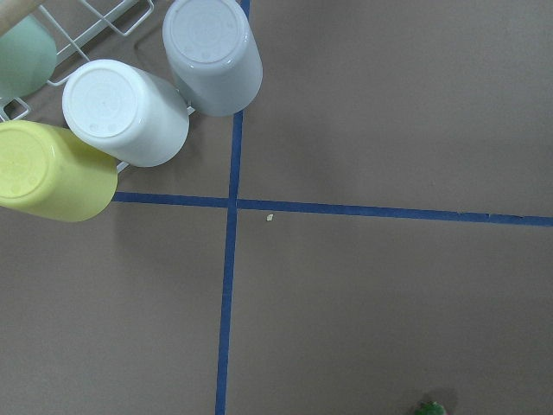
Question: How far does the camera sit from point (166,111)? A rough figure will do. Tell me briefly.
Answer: From the viewpoint of this photo, point (166,111) is 29cm away.

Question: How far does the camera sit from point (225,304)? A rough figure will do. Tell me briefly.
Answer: From the viewpoint of this photo, point (225,304) is 41cm away.

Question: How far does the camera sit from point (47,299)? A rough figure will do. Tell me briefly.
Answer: From the viewpoint of this photo, point (47,299) is 40cm away.

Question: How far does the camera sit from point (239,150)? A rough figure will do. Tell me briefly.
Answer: From the viewpoint of this photo, point (239,150) is 41cm away.

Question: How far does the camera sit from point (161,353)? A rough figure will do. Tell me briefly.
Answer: From the viewpoint of this photo, point (161,353) is 40cm away.

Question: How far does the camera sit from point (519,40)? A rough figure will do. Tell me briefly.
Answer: From the viewpoint of this photo, point (519,40) is 42cm away.

